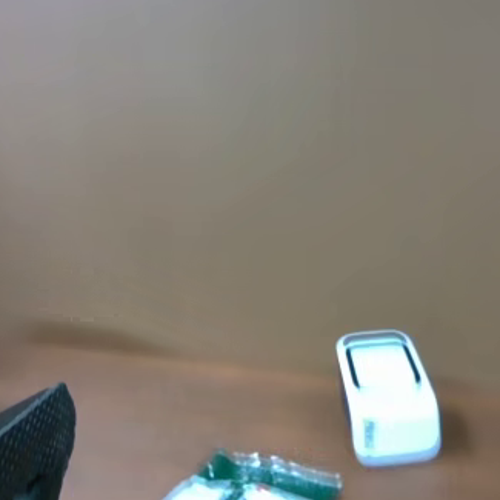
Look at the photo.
fingertip plane to the long green glove package (m): 0.26
required lateral move for the long green glove package: left
